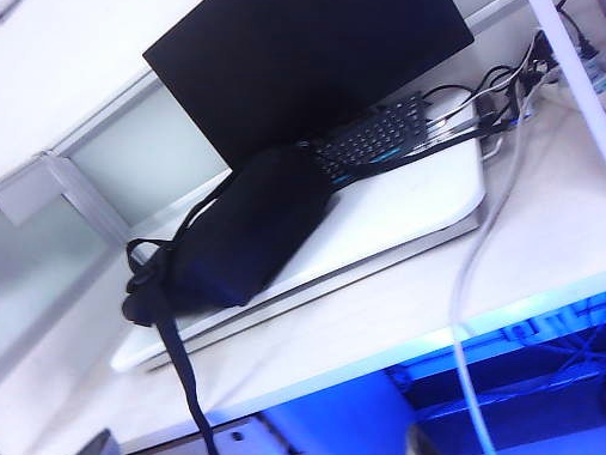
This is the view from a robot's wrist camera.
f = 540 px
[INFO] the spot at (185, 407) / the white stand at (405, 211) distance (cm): 44.0
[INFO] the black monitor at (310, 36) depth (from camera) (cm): 97.7
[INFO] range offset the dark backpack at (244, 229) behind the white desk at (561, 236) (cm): 23.1
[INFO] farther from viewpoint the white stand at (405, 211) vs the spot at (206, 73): spot at (206, 73)
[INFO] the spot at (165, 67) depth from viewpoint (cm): 109.2
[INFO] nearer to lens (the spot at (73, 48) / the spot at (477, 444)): spot at (73, 48)
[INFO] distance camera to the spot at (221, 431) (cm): 90.5
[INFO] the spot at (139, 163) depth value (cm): 135.5
